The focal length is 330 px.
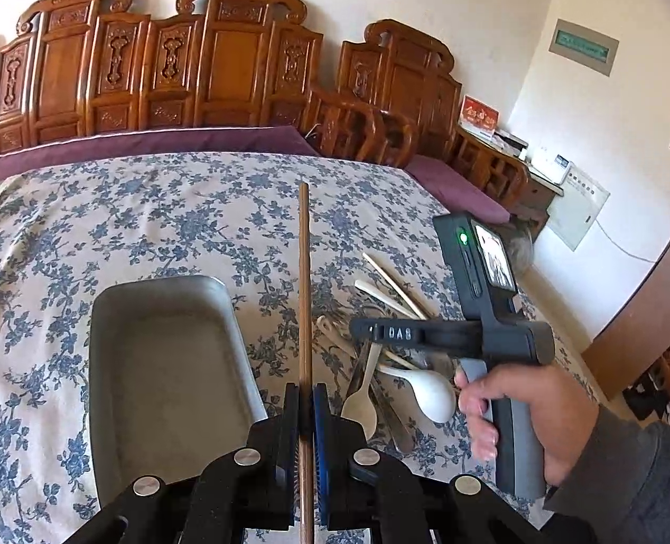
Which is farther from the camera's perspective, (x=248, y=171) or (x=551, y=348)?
(x=248, y=171)

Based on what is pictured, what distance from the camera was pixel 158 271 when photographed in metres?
0.339

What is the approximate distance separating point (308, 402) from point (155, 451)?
17.5 cm

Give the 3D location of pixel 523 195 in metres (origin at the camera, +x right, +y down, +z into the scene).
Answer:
(0.868, -0.373, 1.289)

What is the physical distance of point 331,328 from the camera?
346 mm

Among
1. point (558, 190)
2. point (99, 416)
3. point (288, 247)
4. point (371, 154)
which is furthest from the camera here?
point (558, 190)

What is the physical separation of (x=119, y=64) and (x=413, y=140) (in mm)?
1114

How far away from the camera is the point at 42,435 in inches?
6.17

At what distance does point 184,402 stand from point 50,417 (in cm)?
12.8

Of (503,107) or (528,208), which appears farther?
(503,107)

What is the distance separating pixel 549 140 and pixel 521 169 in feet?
2.228

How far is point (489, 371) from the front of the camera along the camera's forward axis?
0.213 meters

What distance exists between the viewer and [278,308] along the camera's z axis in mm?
347

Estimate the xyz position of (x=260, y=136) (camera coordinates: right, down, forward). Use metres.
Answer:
(-0.267, -0.517, 1.123)

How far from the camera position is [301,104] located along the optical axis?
1254 mm

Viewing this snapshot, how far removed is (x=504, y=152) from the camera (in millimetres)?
1386

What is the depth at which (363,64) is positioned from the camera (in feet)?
4.173

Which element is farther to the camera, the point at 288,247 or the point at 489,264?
the point at 288,247

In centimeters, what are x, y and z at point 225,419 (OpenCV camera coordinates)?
(-8.9, 11.9, 23.5)

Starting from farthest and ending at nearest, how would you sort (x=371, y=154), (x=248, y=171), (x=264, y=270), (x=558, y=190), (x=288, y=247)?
(x=558, y=190), (x=371, y=154), (x=248, y=171), (x=288, y=247), (x=264, y=270)

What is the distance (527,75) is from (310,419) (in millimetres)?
2430

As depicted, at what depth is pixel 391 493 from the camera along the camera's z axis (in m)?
0.061

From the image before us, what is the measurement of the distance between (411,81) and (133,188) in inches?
56.04
